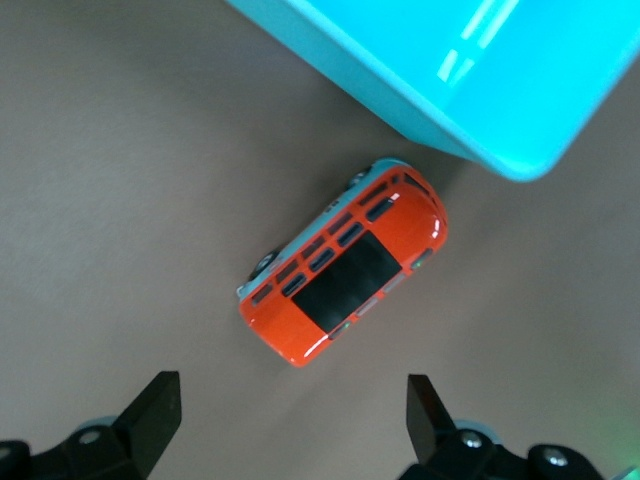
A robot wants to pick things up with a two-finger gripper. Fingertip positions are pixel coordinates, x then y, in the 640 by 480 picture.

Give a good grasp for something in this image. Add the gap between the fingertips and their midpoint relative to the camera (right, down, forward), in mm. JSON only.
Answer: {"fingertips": [[286, 209], [378, 305]], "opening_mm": 78, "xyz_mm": [7, 10, 217]}

